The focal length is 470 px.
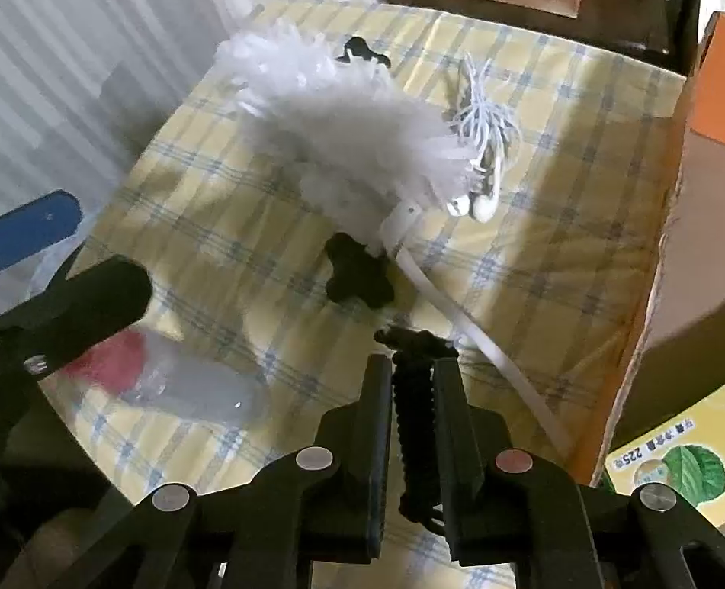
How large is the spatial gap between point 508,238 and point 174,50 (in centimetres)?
40.7

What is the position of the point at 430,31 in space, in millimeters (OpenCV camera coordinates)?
(47, -193, 301)

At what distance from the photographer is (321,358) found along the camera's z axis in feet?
0.829

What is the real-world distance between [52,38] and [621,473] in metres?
0.519

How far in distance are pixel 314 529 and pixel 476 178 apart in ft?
0.719

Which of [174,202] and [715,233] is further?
[174,202]

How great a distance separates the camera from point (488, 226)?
0.245 meters

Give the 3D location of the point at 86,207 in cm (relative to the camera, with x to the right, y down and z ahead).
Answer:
(-33.1, -9.4, 47.6)

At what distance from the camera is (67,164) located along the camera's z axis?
419 millimetres

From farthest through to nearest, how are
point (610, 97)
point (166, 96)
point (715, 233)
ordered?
point (166, 96) → point (610, 97) → point (715, 233)

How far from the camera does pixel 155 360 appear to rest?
161mm

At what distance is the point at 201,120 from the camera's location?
0.324 m

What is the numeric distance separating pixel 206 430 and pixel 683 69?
0.698 m

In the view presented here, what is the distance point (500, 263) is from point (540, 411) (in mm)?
81

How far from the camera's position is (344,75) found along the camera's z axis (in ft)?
0.742

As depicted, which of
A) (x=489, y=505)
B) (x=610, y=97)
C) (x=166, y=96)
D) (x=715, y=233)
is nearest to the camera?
(x=489, y=505)

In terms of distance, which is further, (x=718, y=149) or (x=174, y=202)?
(x=174, y=202)

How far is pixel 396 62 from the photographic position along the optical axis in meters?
0.297

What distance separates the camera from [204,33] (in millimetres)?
392

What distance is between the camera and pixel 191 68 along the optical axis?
1.461ft

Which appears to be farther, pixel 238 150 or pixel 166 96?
pixel 166 96

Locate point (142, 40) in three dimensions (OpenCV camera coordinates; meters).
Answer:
(-0.241, -0.257, 0.398)

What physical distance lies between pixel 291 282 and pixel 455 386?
0.176 metres
